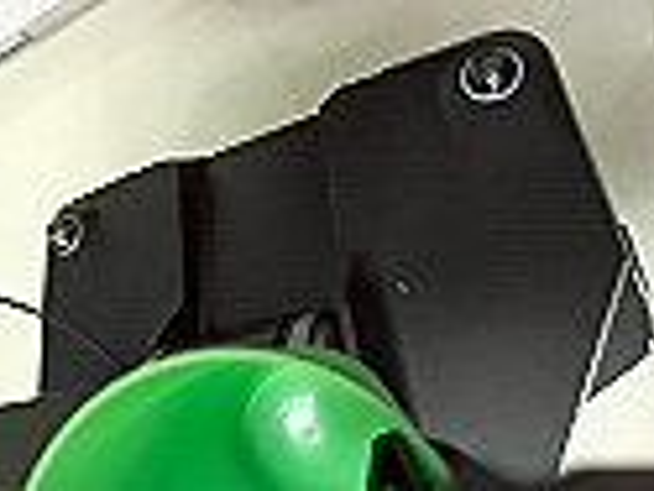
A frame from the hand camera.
Q: Depth ordering question: the green bowl at 243,425 in front of the surface at 651,227 relative to the camera?
A: yes
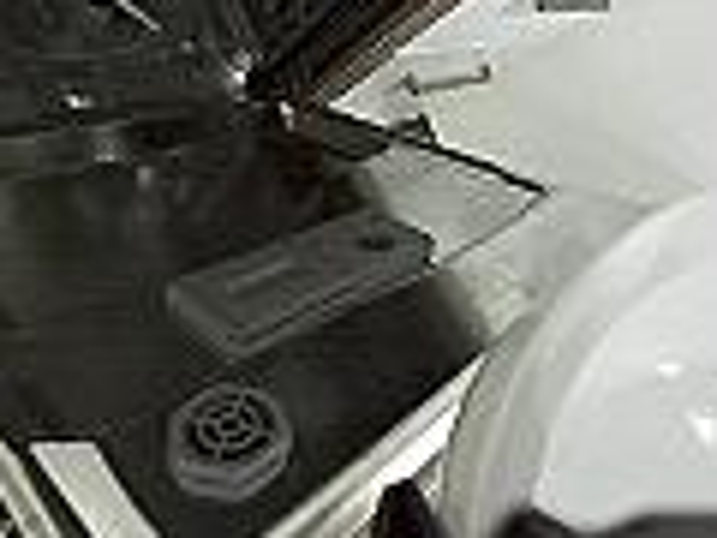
Q: Depth ordering question: the lowered dishwasher door at 224,289 in front of the surface at 331,68 relative to the camera?
A: yes
